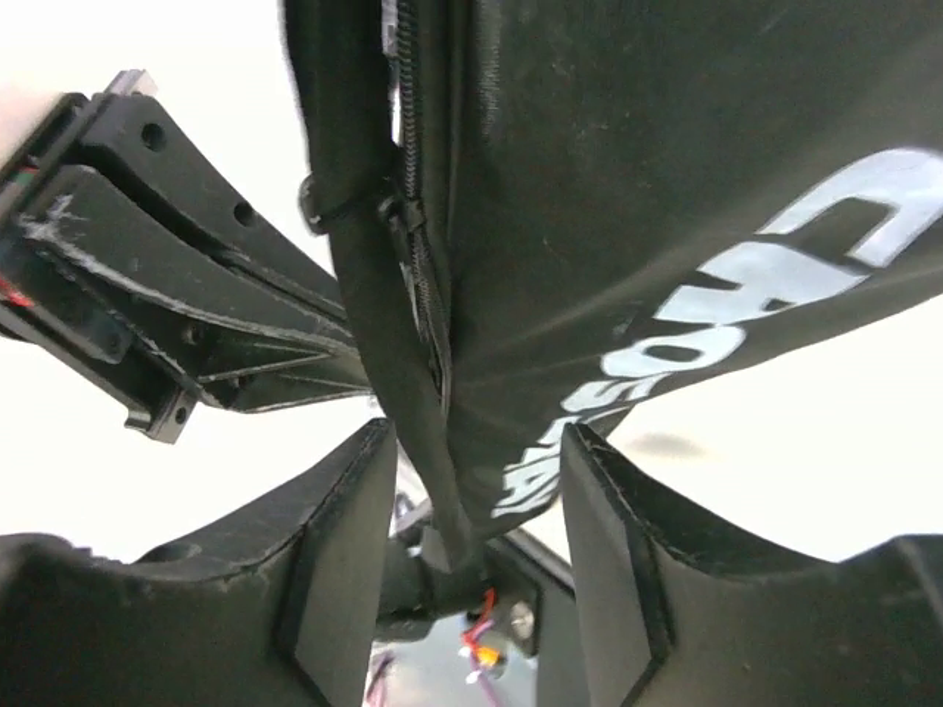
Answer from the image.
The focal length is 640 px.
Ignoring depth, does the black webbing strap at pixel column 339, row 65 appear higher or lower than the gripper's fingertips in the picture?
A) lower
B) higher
B
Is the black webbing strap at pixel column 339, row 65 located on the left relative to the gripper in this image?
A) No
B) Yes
B
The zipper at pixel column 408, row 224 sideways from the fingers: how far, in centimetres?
left: 1.4 cm
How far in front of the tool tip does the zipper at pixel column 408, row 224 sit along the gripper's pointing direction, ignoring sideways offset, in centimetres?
2.6 cm
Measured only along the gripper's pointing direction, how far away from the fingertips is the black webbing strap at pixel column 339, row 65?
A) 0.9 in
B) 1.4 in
A
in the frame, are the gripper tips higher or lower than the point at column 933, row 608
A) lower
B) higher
B
